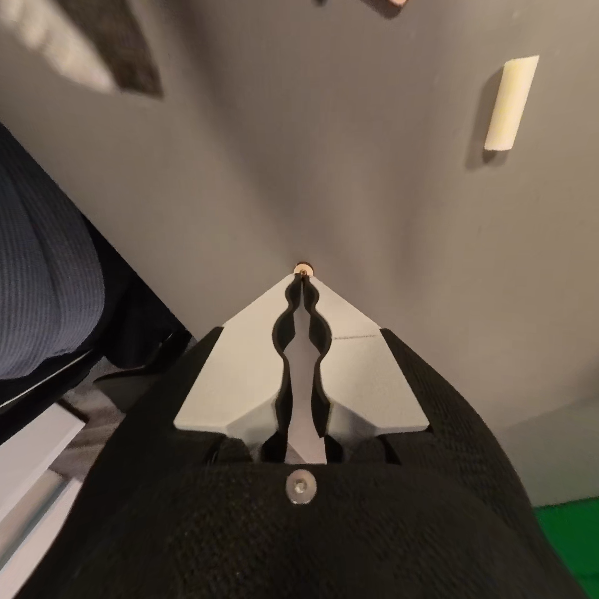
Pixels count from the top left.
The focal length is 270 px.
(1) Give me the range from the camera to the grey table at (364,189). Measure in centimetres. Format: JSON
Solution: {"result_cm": 12.7}
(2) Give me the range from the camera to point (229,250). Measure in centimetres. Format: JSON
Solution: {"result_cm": 15.8}
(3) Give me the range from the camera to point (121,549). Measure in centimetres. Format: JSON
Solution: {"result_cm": 4.3}
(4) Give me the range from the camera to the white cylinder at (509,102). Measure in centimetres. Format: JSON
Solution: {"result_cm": 9.6}
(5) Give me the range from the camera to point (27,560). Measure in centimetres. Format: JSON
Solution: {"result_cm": 226.3}
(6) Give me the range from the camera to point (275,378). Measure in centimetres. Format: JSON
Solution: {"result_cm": 7.7}
